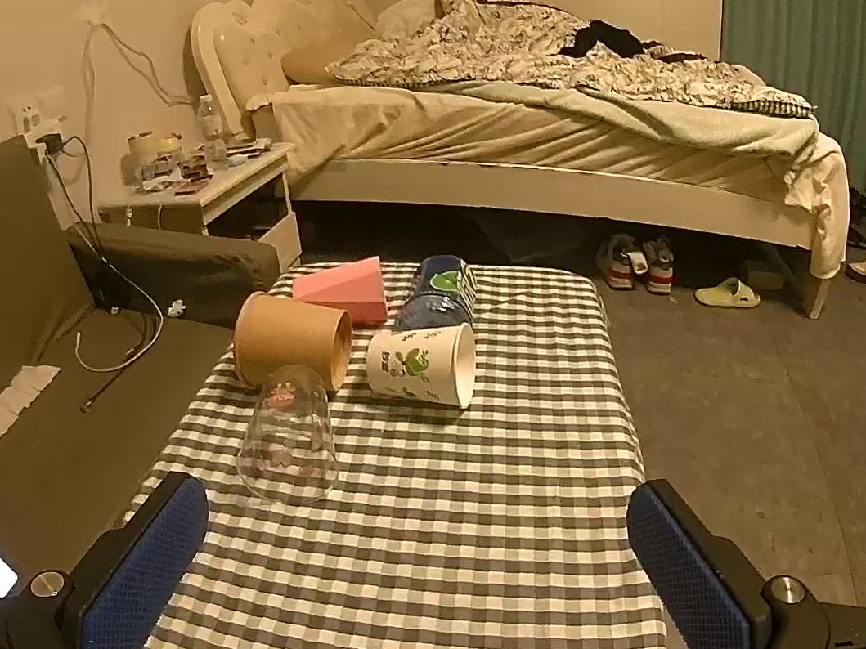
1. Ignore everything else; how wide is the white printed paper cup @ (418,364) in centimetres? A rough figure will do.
6
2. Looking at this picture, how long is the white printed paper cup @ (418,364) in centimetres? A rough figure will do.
9
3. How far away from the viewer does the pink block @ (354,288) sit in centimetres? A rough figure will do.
51
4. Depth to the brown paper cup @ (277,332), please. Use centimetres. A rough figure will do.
41
